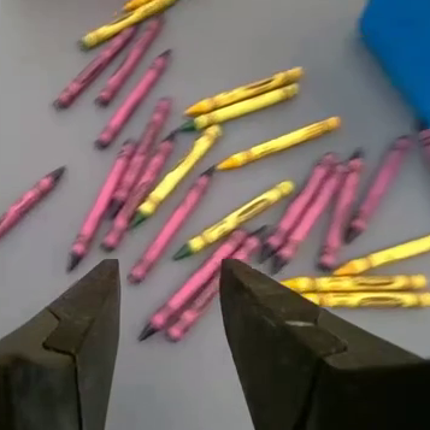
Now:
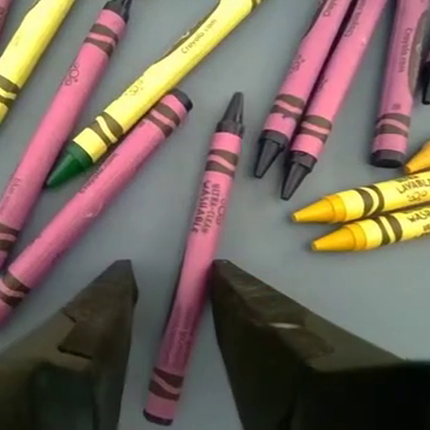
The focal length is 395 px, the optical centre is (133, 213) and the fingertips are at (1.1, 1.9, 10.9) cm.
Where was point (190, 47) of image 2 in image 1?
[247, 210]
